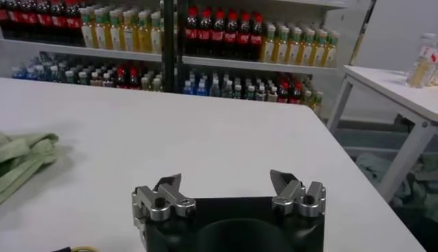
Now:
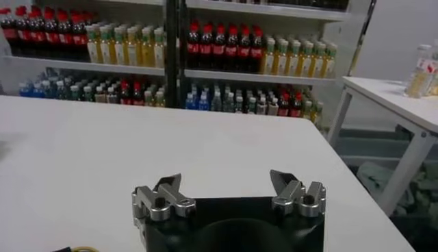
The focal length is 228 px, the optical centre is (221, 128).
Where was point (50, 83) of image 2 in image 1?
[44, 68]
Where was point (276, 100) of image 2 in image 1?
[275, 89]
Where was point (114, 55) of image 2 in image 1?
[110, 39]
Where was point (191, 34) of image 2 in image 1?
[190, 19]
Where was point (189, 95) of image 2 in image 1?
[186, 82]
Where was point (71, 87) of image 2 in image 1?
[66, 73]
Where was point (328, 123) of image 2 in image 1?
[327, 114]
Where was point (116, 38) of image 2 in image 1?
[111, 22]
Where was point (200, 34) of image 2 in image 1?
[198, 19]
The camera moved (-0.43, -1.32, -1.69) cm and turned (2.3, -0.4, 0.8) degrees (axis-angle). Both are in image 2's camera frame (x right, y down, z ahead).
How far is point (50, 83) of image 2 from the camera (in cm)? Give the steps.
Same point in image 1: (44, 68)
Lens distortion: small
Corrected for the turn = (44, 68) rotated by (-2.3, 0.4, -0.8) degrees = (47, 80)
Shift in x = 47 − 50 = -3 px, too small to triangulate
Depth by eye ≈ 133.3 cm
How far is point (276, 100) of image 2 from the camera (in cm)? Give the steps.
Same point in image 1: (275, 89)
Lens distortion: small
Corrected for the turn = (275, 89) rotated by (-2.3, 0.4, -0.8) degrees = (276, 98)
Shift in y = 98 − 100 = -2 px, too small to triangulate
Depth by eye ≈ 137.7 cm
